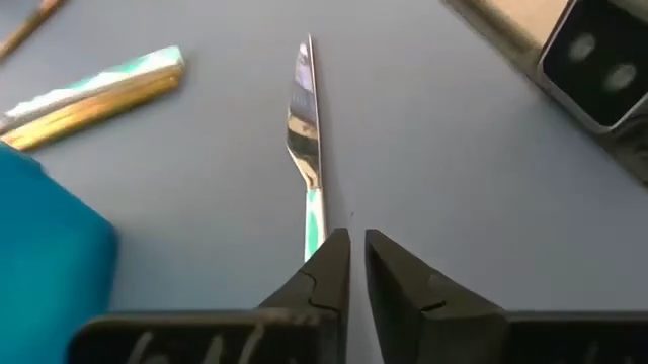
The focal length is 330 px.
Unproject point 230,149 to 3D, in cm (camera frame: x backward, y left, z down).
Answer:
(-17.3, 5.1, -1.9)

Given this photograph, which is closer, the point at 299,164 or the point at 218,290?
the point at 218,290

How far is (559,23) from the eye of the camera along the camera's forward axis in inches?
5.10

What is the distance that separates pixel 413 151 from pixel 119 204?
0.494 ft

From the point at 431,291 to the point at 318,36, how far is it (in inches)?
7.18

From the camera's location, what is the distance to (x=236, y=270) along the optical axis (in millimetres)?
139

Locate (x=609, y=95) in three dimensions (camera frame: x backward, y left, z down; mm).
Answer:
(-120, -104, -33)

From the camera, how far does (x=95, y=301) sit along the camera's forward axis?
13.5cm

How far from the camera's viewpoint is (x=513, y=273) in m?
0.118

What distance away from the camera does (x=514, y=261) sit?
0.393 feet

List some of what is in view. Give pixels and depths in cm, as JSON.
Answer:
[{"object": "knife", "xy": [303, 120], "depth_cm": 17.1}]

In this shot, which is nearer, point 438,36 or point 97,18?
point 438,36

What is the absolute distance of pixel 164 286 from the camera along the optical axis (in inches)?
5.55

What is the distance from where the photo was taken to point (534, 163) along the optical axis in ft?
0.450

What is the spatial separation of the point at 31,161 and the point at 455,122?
17.5 centimetres

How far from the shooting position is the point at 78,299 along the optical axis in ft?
0.416

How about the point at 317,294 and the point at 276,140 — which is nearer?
the point at 317,294

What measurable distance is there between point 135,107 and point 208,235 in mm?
111
